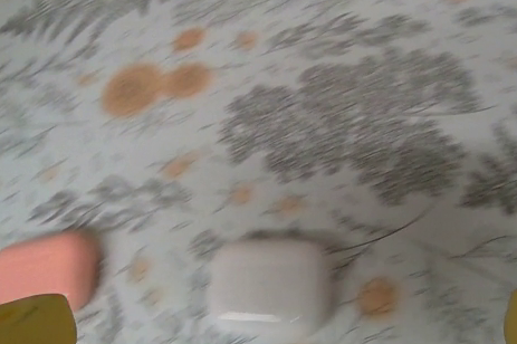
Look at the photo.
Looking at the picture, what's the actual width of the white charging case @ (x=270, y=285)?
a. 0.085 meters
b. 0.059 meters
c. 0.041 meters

b.

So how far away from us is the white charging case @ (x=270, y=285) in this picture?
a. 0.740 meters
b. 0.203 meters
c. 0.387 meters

b.

